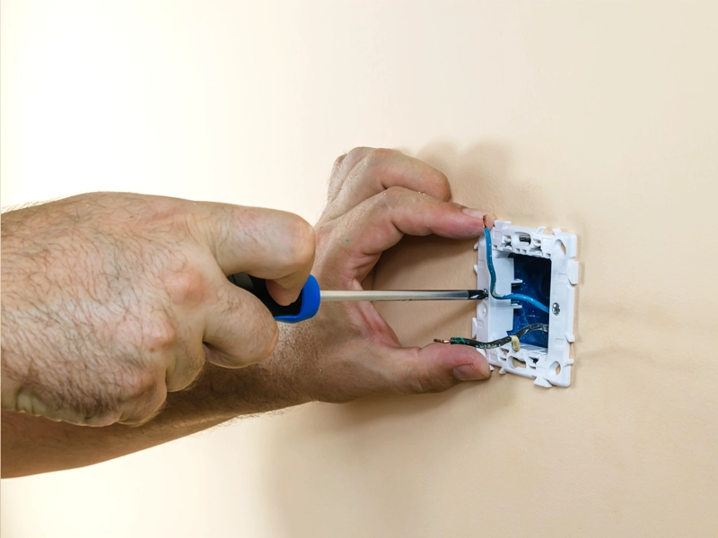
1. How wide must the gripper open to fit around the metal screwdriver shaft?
Somewhere near 0.005 meters.
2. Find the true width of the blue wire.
That'd be about 0.004 meters.
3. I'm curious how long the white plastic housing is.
0.078 meters end to end.
